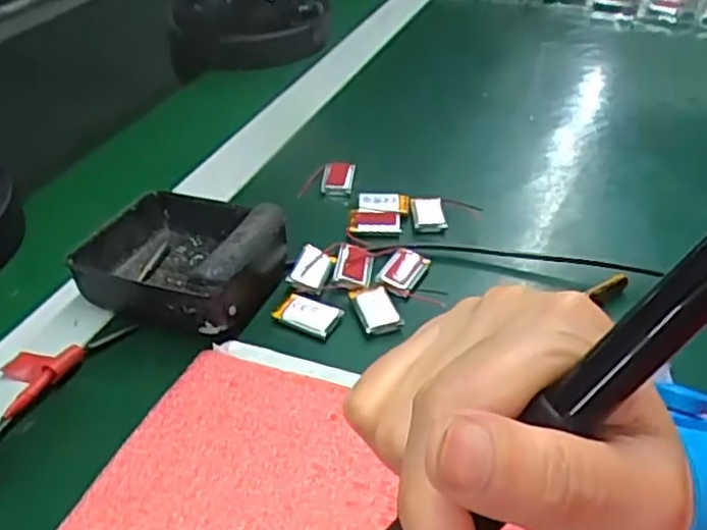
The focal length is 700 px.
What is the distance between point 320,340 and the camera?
1.140ft

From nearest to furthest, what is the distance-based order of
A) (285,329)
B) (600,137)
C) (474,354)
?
(474,354)
(285,329)
(600,137)

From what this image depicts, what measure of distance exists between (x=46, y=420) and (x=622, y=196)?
0.37m

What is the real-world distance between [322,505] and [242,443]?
0.144ft

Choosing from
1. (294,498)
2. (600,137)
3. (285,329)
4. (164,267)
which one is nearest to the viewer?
(294,498)

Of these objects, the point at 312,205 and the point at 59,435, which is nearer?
the point at 59,435

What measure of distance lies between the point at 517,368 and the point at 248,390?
0.18m

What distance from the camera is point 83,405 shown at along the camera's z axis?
322 millimetres

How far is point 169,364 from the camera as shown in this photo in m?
0.34

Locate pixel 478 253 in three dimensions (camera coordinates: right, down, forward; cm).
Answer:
(7.2, -0.7, 40.0)

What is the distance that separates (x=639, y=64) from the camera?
31.42 inches

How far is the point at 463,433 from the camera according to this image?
0.444 ft

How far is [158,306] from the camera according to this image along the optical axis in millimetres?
339

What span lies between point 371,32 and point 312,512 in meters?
0.85

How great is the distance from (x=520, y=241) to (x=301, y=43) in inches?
16.35

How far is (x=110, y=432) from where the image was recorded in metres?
0.31

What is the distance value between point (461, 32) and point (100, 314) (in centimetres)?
72.0

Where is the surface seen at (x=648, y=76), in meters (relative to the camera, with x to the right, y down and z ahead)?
(0.348, -0.222, 0.822)

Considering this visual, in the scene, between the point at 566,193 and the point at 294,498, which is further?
the point at 566,193

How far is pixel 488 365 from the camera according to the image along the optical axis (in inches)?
6.27

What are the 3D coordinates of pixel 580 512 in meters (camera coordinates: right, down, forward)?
(0.045, 0.049, 0.138)

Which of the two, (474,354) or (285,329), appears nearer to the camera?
(474,354)

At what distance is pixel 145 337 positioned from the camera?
0.35 m
